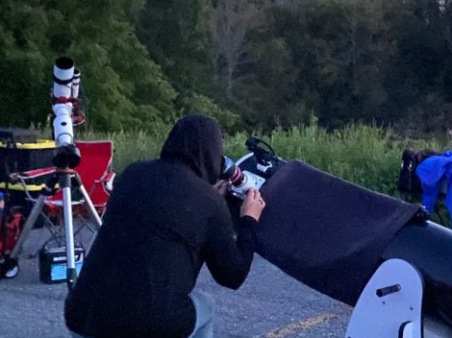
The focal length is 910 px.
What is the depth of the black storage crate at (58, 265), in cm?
689.1
